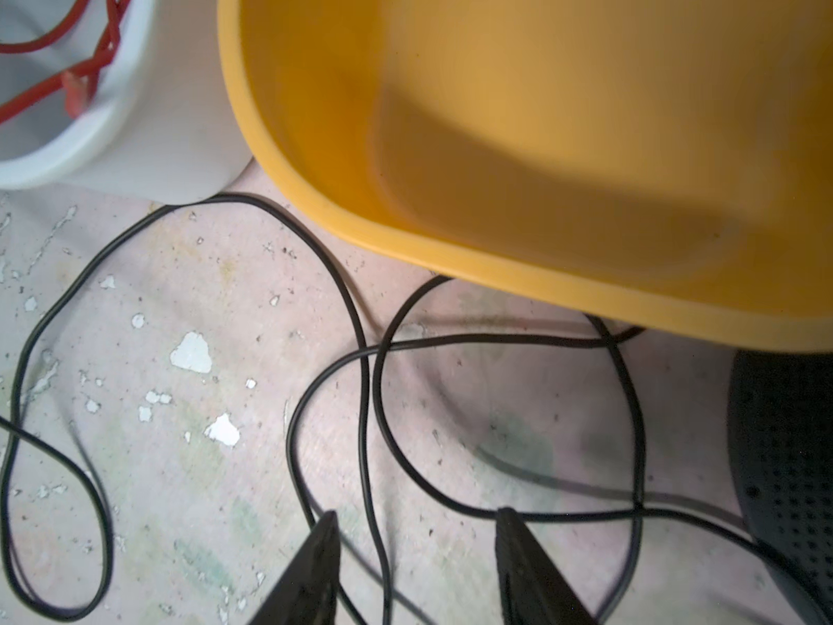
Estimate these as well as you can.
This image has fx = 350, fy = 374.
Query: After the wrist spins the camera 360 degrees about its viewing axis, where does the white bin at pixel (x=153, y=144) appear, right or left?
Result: left
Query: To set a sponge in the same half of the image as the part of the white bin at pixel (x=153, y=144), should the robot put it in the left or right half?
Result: left
